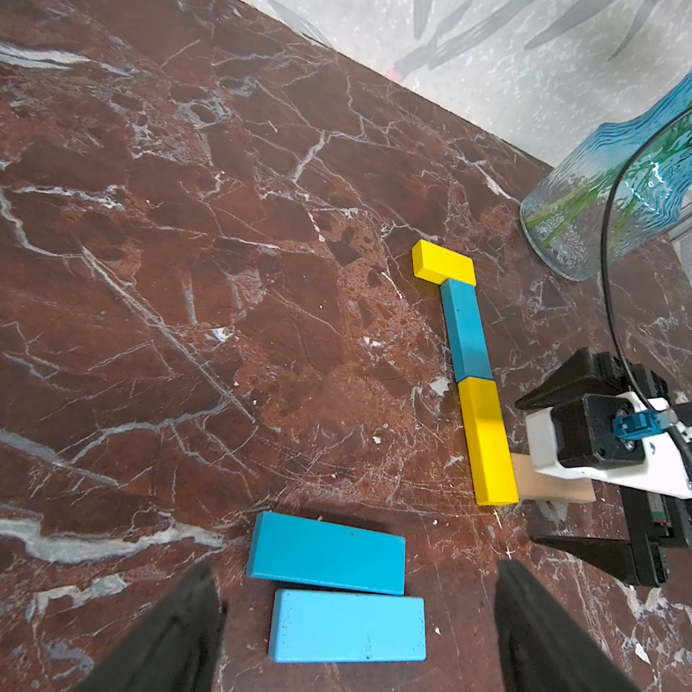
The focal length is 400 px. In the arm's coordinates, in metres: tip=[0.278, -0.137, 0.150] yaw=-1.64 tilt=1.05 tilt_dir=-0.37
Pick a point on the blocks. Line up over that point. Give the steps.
Blocks: at (486, 445)
Going straight down, the gripper lands at: (229, 588)
Error right in the image ≈ 0.174 m
Error up in the image ≈ 0.089 m
Image right, in the arm's axes = (cos(yaw), sin(yaw)) = (cos(-1.64), sin(-1.64)) = (-0.069, -0.998)
Image up, in the arm's axes = (-sin(yaw), cos(yaw)) = (0.998, -0.069)
Move = error right × image right + error up × image up = 0.174 × (-0.069, -0.998) + 0.089 × (0.998, -0.069) = (0.077, -0.180) m
Target = tip + move = (0.278, -0.137) + (0.077, -0.180) = (0.355, -0.317) m
Distance to move = √(0.077² + (-0.180)²) = 0.196 m
Lined up before moving (within 0.02 m)? 0.196 ≥ 0.02, so no
